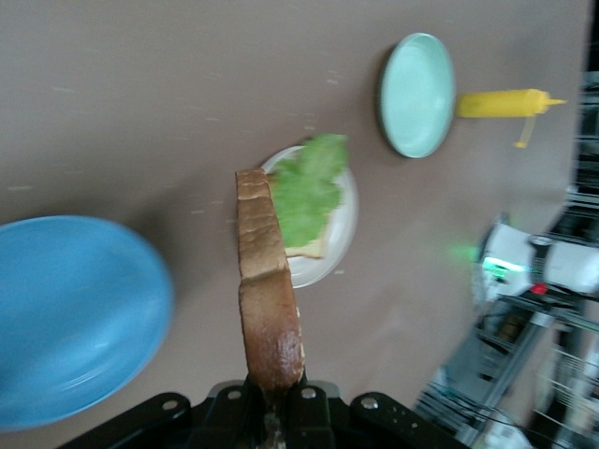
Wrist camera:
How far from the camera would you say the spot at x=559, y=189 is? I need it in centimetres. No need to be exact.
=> 135
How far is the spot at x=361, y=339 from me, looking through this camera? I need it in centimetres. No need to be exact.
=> 70
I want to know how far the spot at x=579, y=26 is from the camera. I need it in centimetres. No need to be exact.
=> 112
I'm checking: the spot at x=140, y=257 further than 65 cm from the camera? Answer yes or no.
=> no
